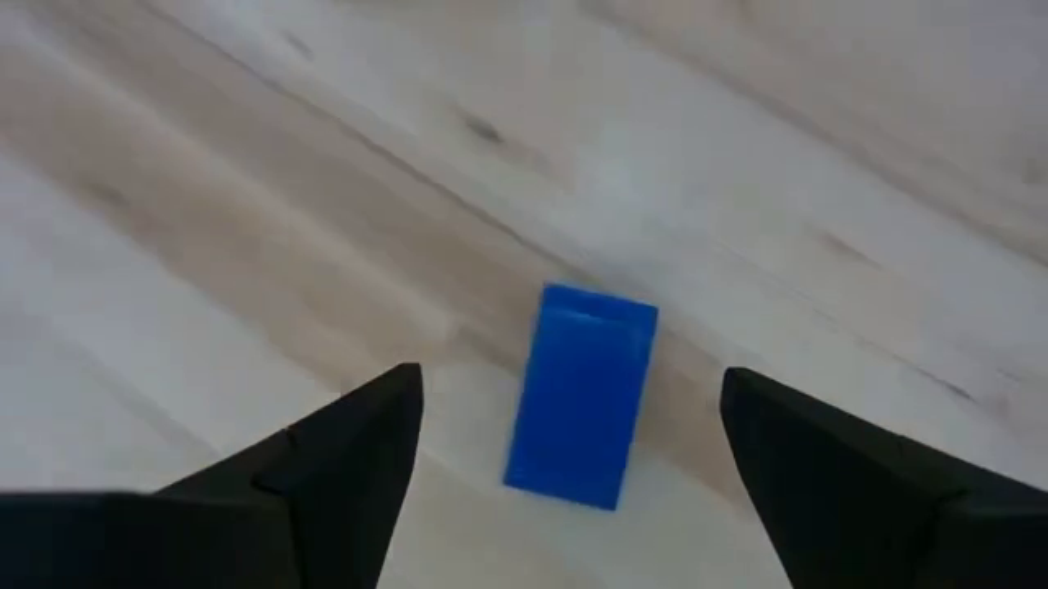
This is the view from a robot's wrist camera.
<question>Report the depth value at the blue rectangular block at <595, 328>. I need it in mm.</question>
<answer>The camera is 161 mm from the blue rectangular block at <595, 328>.</answer>
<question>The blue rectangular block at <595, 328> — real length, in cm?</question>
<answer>Somewhere around 6.2 cm.</answer>
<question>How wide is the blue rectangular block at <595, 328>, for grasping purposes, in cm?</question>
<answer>It measures about 3.4 cm.</answer>
